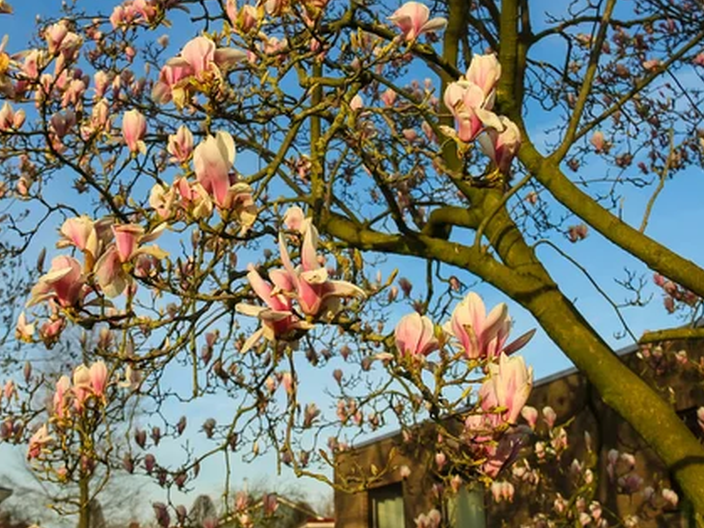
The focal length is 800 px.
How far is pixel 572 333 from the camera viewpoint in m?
3.55

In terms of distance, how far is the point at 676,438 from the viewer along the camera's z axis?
3.24m

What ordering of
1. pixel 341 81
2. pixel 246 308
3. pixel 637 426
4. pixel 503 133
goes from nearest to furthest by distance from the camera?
pixel 246 308 → pixel 503 133 → pixel 341 81 → pixel 637 426

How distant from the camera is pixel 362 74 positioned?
9.08 feet

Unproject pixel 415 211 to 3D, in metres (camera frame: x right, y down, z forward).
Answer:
(0.41, -0.34, 5.09)

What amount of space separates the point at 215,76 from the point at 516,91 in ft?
8.89

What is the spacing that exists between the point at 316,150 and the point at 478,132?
3.39 feet

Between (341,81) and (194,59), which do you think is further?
(341,81)

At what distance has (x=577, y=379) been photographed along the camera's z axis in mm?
10319

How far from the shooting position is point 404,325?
177cm

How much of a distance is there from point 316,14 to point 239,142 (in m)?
2.14

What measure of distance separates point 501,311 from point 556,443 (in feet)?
10.7

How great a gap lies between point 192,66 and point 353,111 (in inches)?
32.4

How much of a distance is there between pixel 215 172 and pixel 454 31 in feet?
10.8

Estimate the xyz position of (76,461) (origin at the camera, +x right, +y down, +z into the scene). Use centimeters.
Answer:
(-106, 76, 303)

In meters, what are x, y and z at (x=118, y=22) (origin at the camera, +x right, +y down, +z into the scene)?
(-1.09, -1.13, 3.65)

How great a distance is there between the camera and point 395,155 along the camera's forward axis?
4.74 meters

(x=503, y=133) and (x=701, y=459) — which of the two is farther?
(x=701, y=459)

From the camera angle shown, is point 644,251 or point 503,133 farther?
point 644,251

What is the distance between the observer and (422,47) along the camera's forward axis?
2786mm

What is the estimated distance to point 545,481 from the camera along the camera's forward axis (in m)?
7.78

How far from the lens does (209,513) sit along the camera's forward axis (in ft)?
13.5

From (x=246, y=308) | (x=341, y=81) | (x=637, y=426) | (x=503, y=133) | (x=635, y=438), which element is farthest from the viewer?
(x=635, y=438)
